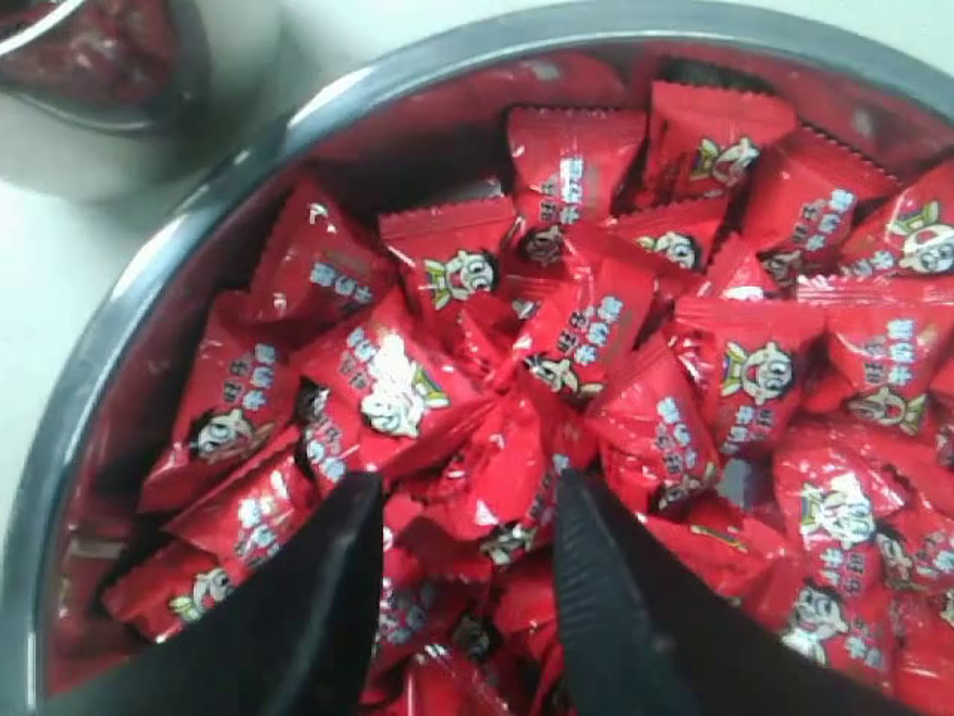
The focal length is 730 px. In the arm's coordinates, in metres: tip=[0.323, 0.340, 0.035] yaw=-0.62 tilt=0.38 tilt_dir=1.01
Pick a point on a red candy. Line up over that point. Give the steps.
Red candy: pixel (236, 403)
Spot straight below the gripper: (471, 506)
Offset right in the picture ≈ -0.047 m
Offset up in the picture ≈ 0.017 m
Picture right, in the arm's axes = (cos(yaw), sin(yaw)) = (cos(-0.62), sin(-0.62)) = (0.814, -0.581)
Picture up, in the arm's axes = (-sin(yaw), cos(yaw)) = (0.581, 0.814)
Move = offset right * picture right + offset up * picture up = -0.047 * (0.814, -0.581) + 0.017 * (0.581, 0.814) = (-0.028, 0.041) m
Goal = tip + move = (0.323, 0.340) + (-0.028, 0.041) = (0.295, 0.381) m
Length of the move = sqrt((-0.028)^2 + 0.041^2) = 0.050 m
Lined up before the move (within 0.02 m)? 0.050 >= 0.02, so no
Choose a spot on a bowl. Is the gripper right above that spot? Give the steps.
Bowl: pixel (409, 127)
Spot straight below the gripper: (471, 506)
Offset right in the picture ≈ -0.015 m
Offset up in the picture ≈ 0.072 m
Picture right, in the arm's axes = (cos(yaw), sin(yaw)) = (cos(-0.62), sin(-0.62)) = (0.814, -0.581)
Picture up, in the arm's axes = (-sin(yaw), cos(yaw)) = (0.581, 0.814)
Move = offset right * picture right + offset up * picture up = -0.015 * (0.814, -0.581) + 0.072 * (0.581, 0.814) = (0.030, 0.067) m
Goal = tip + move = (0.323, 0.340) + (0.030, 0.067) = (0.353, 0.407) m
Length of the move = sqrt(0.030^2 + 0.067^2) = 0.073 m
Lined up (within 0.02 m)? 0.073 >= 0.02, so no
